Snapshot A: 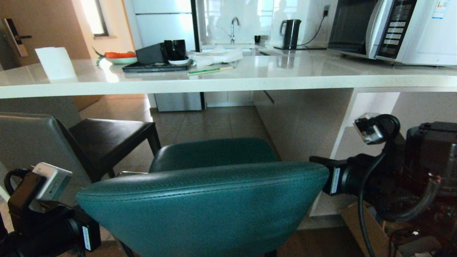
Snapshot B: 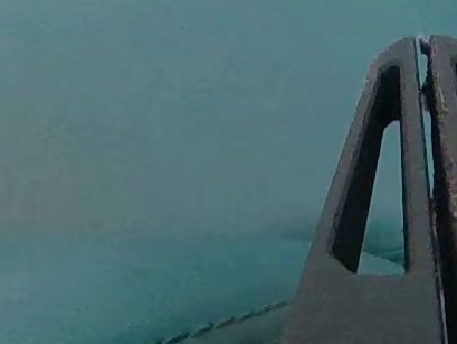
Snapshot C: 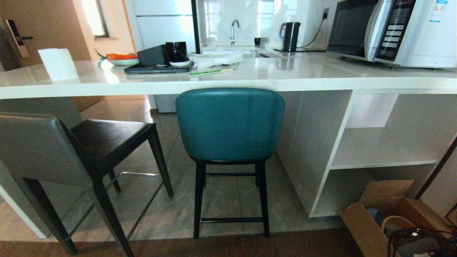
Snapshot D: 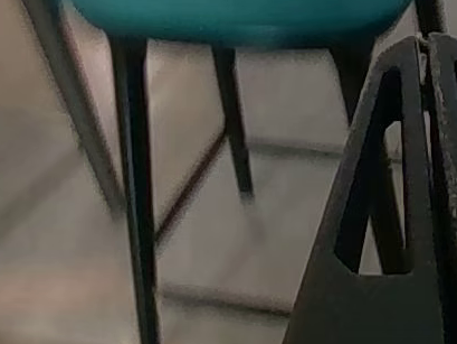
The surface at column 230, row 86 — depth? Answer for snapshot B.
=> 27.2 cm or so.
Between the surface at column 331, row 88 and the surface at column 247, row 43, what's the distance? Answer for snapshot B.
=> Estimated: 3.8 cm.
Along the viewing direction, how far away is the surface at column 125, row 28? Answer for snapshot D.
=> It's 71.7 cm away.
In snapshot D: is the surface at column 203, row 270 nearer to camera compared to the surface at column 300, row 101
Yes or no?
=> Yes
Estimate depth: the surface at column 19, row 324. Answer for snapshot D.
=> Depth: 121.4 cm.
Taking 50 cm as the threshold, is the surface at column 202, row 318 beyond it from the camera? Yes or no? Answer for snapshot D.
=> Yes
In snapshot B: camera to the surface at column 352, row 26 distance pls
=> I'd say 25.6 cm.
